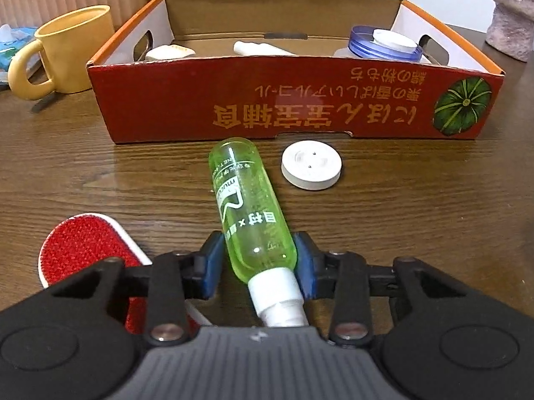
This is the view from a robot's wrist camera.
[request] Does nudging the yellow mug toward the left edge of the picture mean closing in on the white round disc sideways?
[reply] no
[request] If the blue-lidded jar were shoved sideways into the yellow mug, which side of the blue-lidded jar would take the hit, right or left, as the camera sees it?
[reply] left
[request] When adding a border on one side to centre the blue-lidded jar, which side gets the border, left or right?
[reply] right
